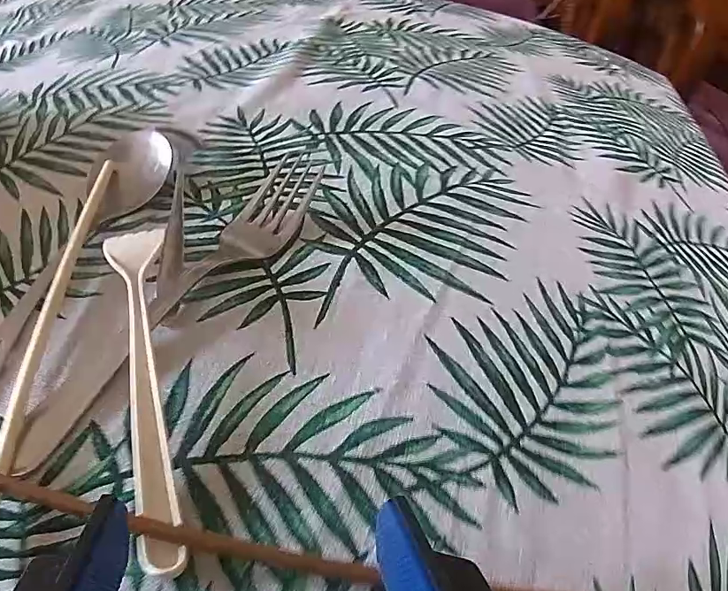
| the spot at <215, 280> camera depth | 8.2 inches. |
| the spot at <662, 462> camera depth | 7.1 inches. |
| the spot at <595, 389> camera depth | 7.8 inches. |
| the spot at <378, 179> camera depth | 10.6 inches. |
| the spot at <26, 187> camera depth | 9.4 inches. |
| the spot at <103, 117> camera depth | 11.3 inches. |
